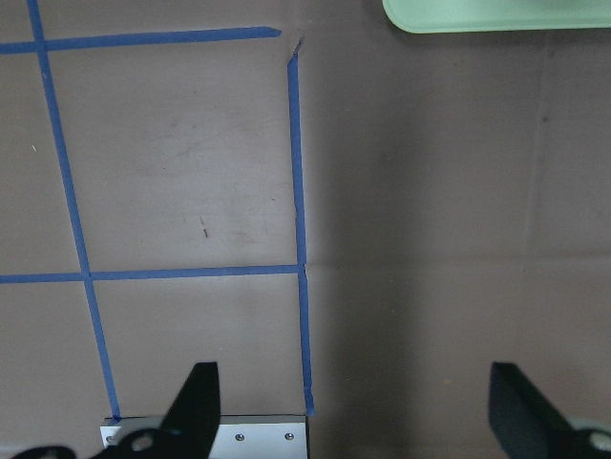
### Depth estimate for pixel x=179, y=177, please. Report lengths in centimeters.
The depth is 46.5 cm.

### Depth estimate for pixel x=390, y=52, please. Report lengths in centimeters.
The depth is 42.4 cm.

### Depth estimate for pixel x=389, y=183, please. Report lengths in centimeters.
The depth is 46.4 cm.

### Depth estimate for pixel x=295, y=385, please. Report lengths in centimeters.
The depth is 54.5 cm.

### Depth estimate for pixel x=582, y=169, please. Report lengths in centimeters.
The depth is 45.5 cm.

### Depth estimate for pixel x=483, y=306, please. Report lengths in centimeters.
The depth is 50.6 cm.

